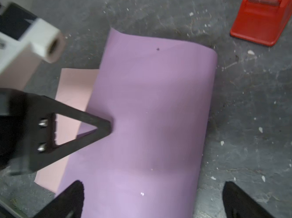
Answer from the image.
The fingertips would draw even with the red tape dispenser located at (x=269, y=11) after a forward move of 5.1 in.
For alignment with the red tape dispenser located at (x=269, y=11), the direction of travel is right.
